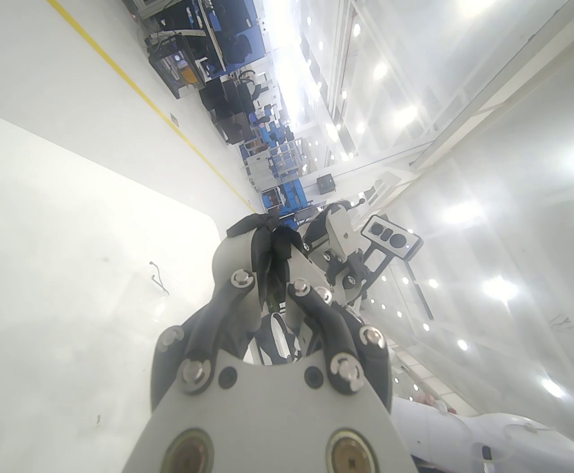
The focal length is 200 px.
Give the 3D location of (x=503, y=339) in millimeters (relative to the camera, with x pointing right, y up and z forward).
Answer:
(7056, -3235, 6197)

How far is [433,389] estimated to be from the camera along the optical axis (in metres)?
9.033

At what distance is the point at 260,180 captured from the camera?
622.8 centimetres

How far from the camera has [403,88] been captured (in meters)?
6.760

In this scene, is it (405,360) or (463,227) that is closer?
(463,227)

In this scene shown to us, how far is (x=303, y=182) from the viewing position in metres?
7.450

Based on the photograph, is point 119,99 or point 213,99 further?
point 213,99

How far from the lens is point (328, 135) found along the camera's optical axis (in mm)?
8521

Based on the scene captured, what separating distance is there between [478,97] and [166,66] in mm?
6344

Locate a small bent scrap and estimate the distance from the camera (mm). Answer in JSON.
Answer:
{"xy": [157, 280], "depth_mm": 407}

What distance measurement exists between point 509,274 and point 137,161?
28.564 ft

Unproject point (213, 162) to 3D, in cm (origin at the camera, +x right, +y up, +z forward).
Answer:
(-100.5, 116.5, 319.4)

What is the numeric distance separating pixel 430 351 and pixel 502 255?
651.4cm

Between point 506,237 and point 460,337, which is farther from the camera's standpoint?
point 460,337

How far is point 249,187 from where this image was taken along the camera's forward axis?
17.886 ft

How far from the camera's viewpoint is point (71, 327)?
9.64 inches

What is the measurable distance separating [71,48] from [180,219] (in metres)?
1.615

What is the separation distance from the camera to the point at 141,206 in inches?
17.15
